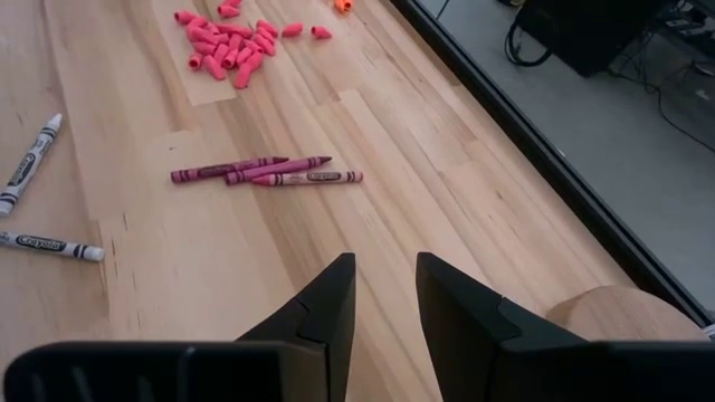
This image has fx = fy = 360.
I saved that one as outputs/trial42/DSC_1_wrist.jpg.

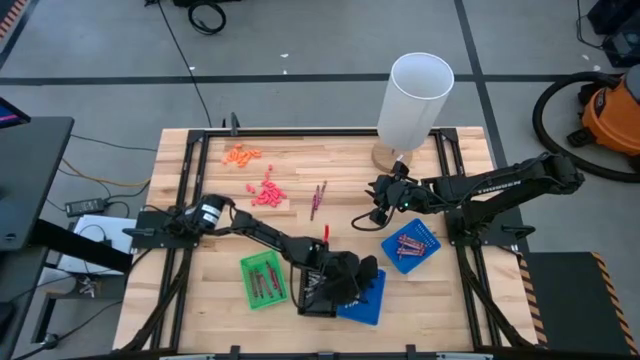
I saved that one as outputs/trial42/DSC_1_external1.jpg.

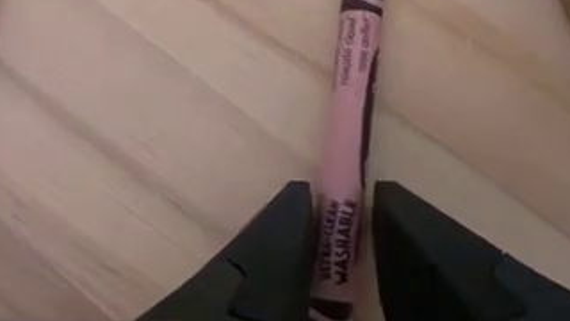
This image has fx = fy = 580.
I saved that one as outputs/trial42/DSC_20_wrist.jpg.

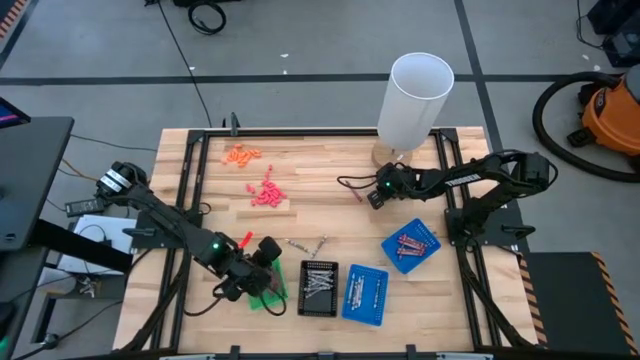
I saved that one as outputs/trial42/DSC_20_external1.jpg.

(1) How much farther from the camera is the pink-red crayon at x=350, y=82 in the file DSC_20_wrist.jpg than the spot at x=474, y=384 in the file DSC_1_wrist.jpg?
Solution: 3.9 cm
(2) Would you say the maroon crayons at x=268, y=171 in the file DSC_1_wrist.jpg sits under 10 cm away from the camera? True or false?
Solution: False
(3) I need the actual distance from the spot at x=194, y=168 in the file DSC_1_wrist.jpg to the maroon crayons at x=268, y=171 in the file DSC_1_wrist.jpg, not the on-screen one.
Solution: 5.7 cm
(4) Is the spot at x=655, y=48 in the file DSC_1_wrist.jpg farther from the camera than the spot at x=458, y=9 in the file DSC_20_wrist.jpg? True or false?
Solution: True
